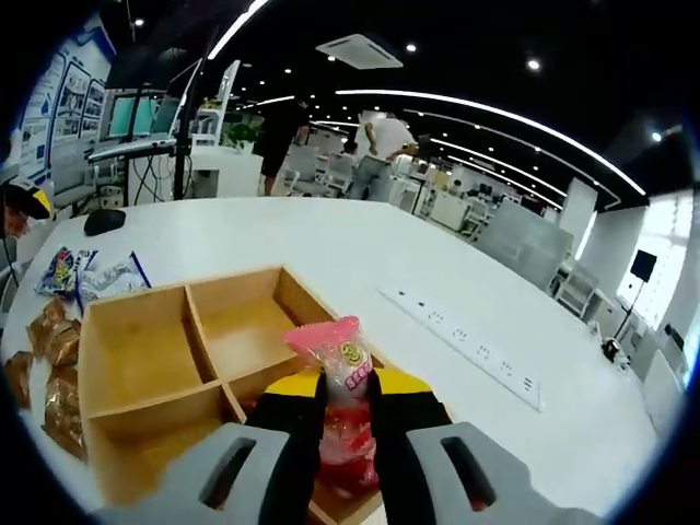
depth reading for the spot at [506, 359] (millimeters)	248
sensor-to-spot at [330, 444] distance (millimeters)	94
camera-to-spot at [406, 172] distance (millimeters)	3284
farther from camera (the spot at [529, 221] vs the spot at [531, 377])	spot at [529, 221]
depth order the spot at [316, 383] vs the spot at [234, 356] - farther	spot at [234, 356]
